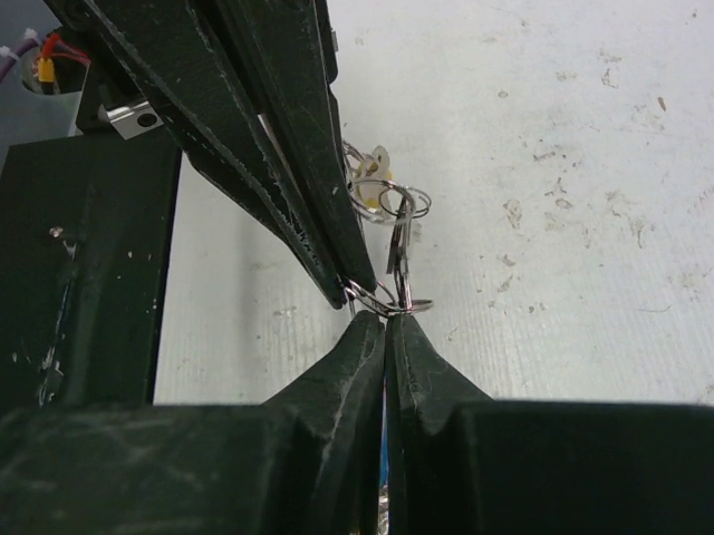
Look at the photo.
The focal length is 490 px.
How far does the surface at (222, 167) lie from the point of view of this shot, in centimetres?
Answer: 15.4
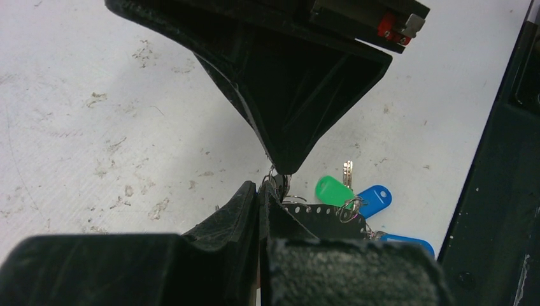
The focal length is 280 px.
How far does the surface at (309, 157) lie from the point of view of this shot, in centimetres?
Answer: 26.3
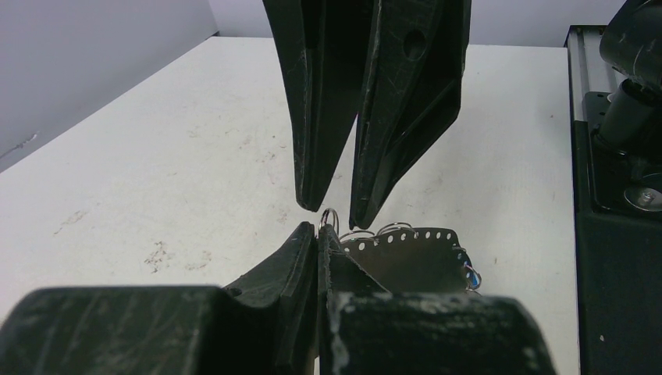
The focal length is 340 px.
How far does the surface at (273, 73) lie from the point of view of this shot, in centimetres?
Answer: 58.5
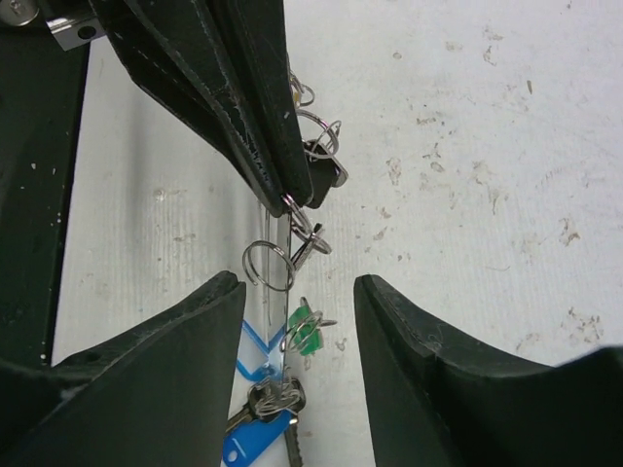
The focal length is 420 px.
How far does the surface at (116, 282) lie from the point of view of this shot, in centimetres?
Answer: 27.0
